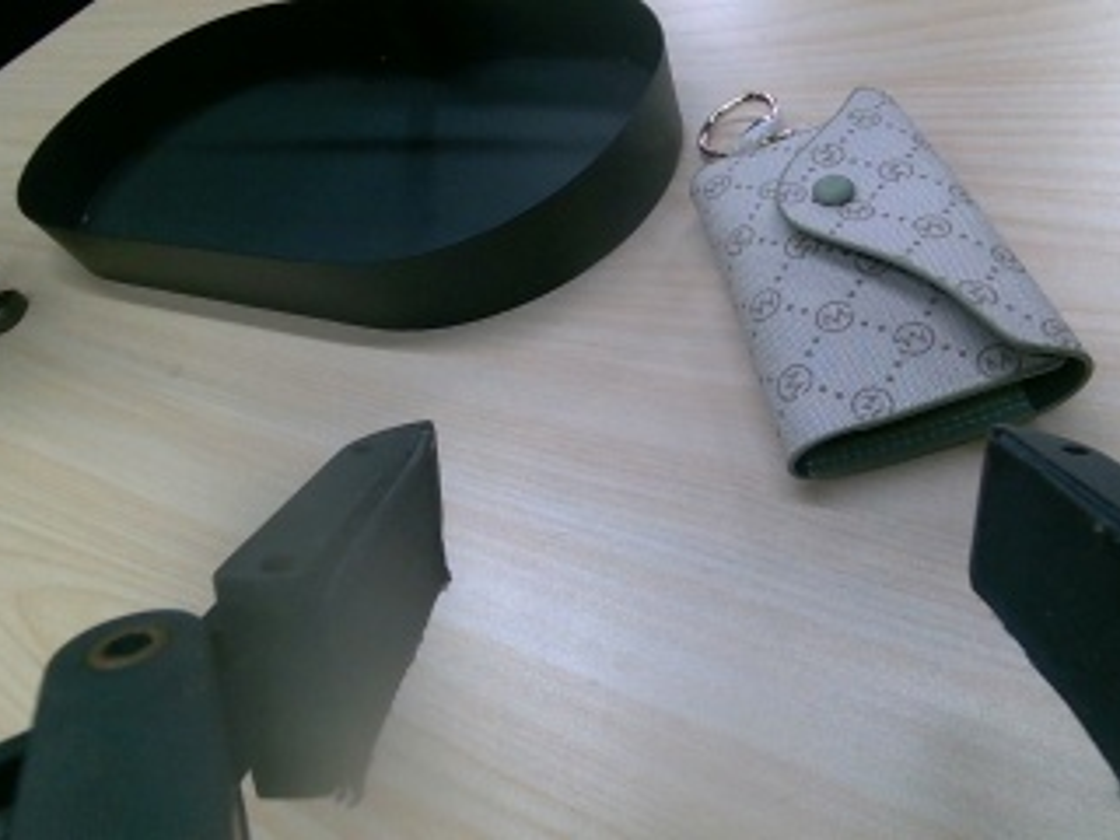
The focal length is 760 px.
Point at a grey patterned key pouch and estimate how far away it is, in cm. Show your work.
Position in the image: (890, 292)
Edges: (741, 321), (994, 231)
Size in the image = √((994 − 741)² + (321 − 231)²) = 269 px
True size ≈ 6.1 cm
Depth = focal length × true size ÷ size in the image = 760 × 6.1 ÷ 269 = 17.2 cm
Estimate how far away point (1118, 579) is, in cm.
7.1
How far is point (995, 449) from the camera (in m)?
0.091
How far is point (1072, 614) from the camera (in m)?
0.079
